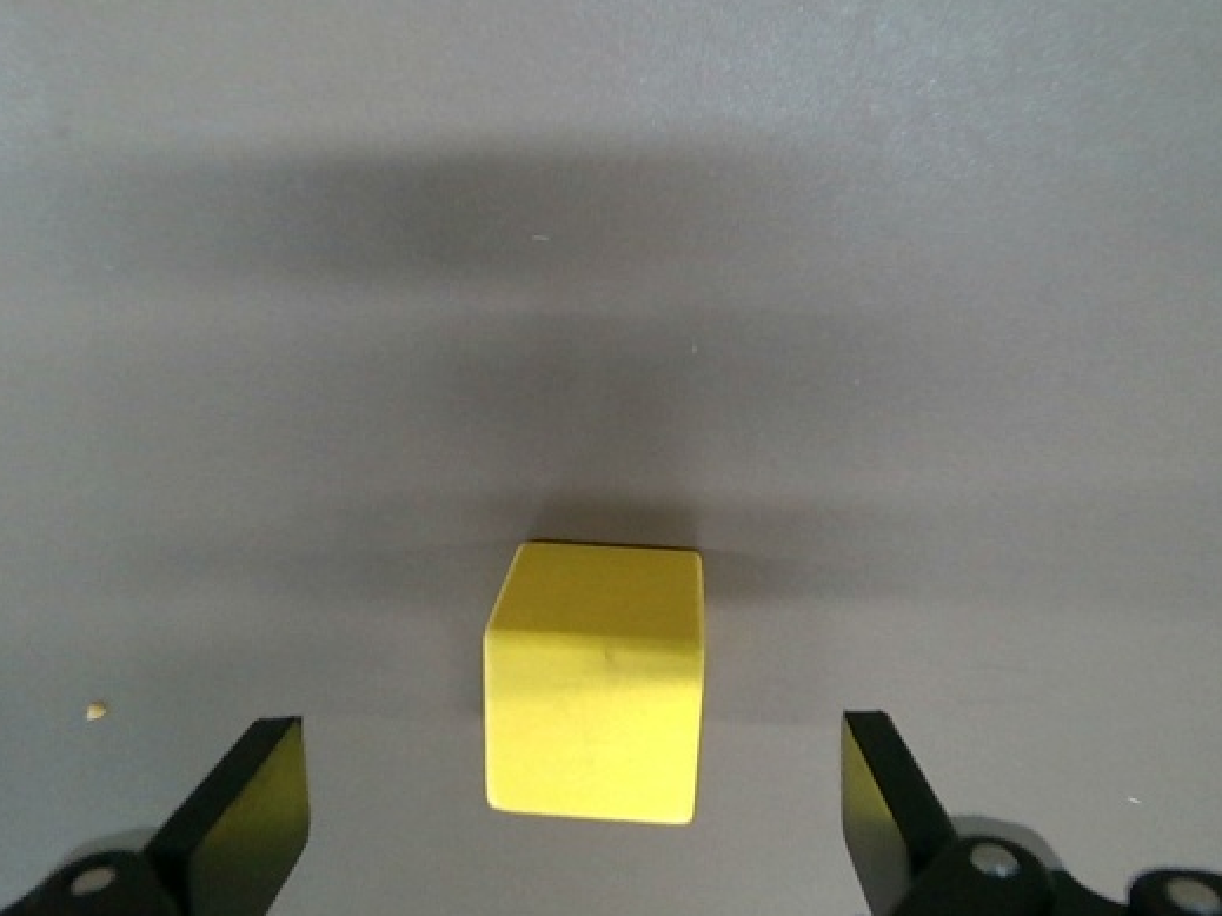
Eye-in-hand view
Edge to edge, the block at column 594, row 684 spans 4.9 cm.
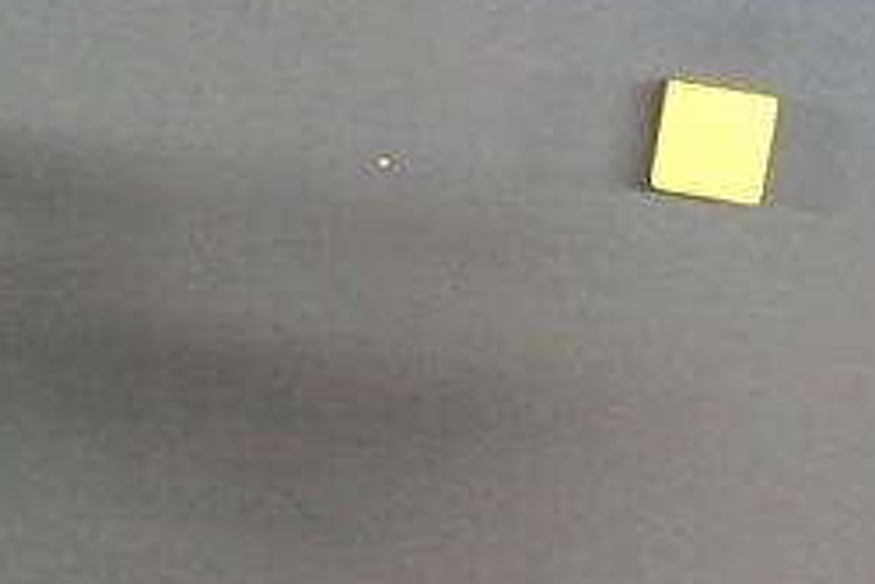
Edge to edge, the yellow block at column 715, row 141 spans 5.4 cm.
